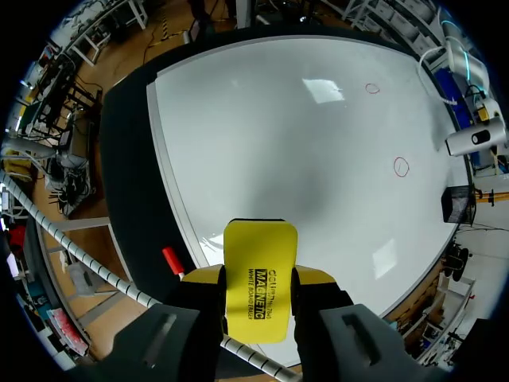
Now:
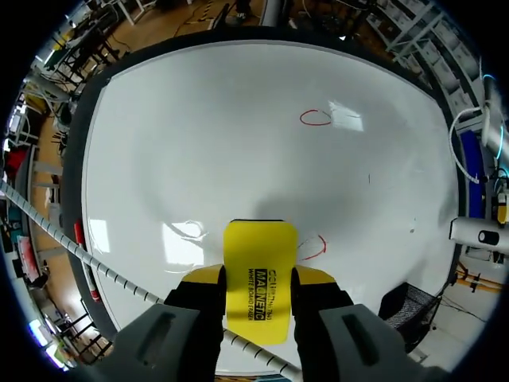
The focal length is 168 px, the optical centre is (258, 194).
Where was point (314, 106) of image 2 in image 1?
[367, 81]
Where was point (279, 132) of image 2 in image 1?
[362, 99]
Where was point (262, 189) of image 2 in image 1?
[372, 135]
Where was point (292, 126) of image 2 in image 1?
[365, 95]
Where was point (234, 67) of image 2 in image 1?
[307, 56]
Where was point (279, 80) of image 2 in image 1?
[341, 65]
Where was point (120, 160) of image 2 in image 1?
[241, 138]
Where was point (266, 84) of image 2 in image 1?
[336, 68]
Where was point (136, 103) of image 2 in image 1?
[228, 85]
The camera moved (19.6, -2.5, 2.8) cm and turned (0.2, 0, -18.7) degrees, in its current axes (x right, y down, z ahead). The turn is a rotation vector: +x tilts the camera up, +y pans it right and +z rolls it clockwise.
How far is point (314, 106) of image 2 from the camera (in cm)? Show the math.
In image 1: (367, 81)
Lens distortion: too large to triangulate
Depth ≈ 18.8 cm
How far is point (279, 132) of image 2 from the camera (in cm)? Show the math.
In image 1: (362, 99)
Lens distortion: too large to triangulate
Depth ≈ 18.4 cm
